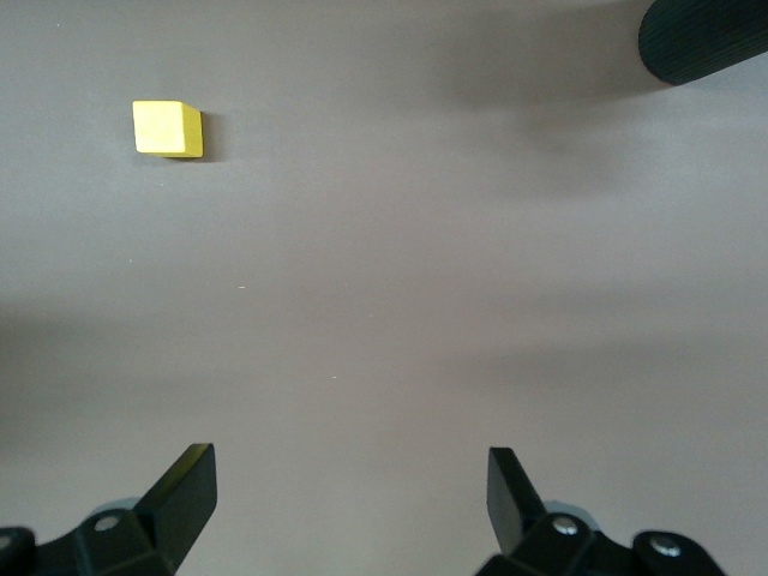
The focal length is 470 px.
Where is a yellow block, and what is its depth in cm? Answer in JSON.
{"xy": [167, 129], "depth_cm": 45.5}
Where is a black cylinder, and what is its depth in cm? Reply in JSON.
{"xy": [708, 36], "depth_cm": 39.3}
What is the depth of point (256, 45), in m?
0.491
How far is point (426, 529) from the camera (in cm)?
60.1
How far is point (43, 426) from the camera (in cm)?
57.2
